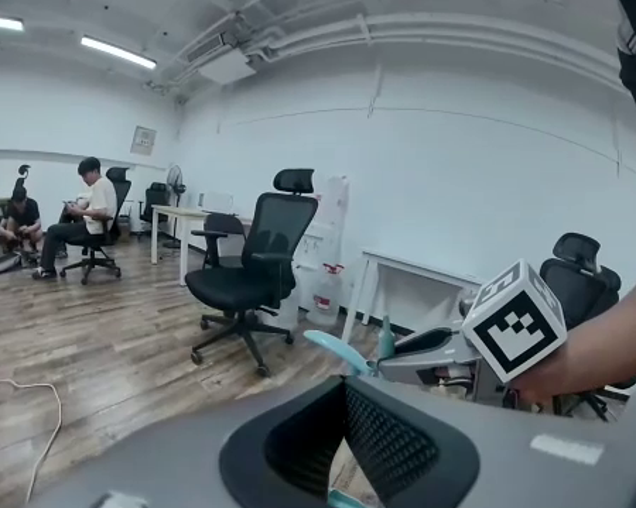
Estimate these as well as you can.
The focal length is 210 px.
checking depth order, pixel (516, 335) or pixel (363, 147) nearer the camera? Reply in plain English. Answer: Out of pixel (516, 335) and pixel (363, 147), closest to the camera is pixel (516, 335).
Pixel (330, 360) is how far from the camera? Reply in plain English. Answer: Relative to the camera, pixel (330, 360) sits at a depth of 1.30 m.
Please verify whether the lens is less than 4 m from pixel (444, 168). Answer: yes
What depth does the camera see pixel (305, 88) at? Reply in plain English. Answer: The camera's distance to pixel (305, 88) comes out to 2.30 m.
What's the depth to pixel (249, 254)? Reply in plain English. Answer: The camera depth at pixel (249, 254) is 1.44 m.
